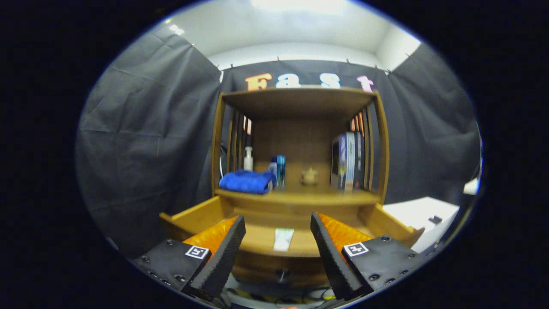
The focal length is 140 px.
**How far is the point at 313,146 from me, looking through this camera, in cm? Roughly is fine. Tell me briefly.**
Roughly 72 centimetres from the viewpoint.

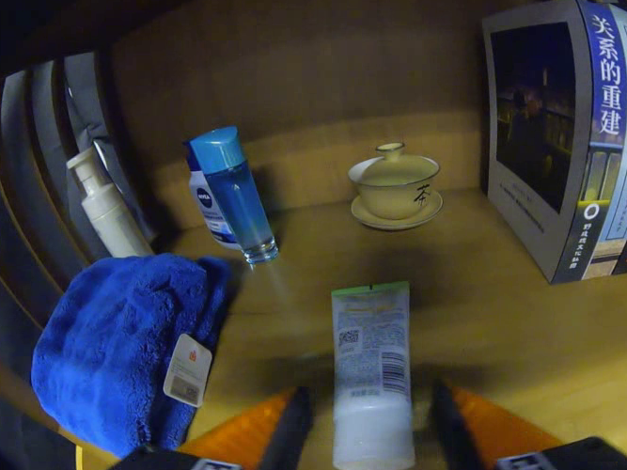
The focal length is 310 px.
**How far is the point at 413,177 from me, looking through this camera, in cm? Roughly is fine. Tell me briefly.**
Roughly 25 centimetres from the viewpoint.

